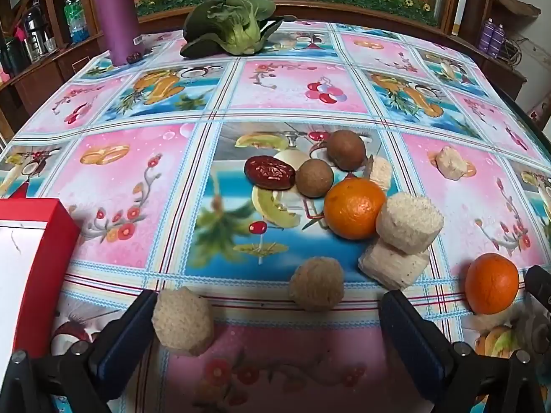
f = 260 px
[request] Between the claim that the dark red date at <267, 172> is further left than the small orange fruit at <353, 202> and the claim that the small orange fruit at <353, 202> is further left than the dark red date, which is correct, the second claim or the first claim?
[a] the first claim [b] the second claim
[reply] [a] the first claim
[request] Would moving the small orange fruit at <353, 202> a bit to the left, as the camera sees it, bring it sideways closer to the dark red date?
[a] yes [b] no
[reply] [a] yes
